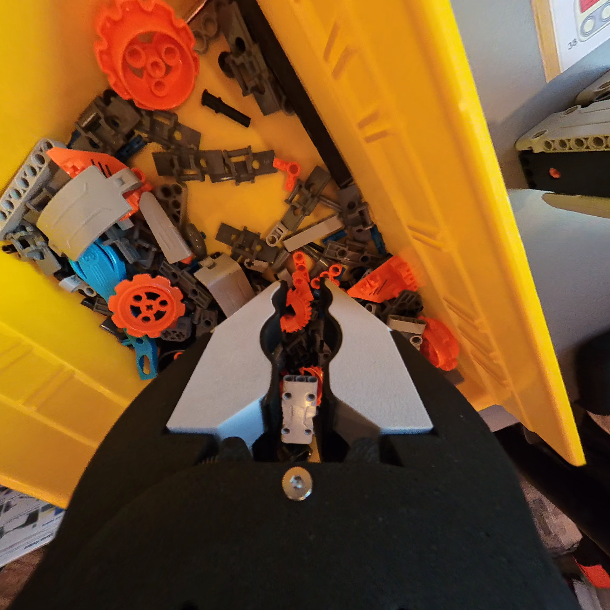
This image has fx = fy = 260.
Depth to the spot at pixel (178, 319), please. Roughly 17 centimetres.
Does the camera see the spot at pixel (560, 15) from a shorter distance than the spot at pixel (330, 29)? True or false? False
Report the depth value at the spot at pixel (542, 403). Approximately 11 centimetres.
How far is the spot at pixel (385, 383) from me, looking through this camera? Roughly 8 centimetres from the viewpoint.
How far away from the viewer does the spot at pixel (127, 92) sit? 11 centimetres, roughly.
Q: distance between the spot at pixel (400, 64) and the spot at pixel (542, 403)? The distance is about 14 centimetres.
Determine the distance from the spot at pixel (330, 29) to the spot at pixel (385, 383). My estimate is 11 centimetres.
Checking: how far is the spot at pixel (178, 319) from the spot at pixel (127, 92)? Roughly 12 centimetres.
